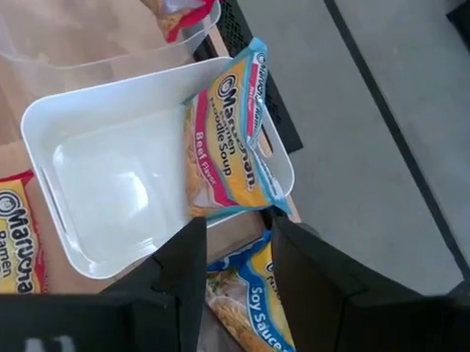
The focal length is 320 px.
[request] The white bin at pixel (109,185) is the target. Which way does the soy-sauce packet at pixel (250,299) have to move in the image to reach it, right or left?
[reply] left
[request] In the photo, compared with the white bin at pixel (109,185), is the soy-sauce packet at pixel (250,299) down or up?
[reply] down
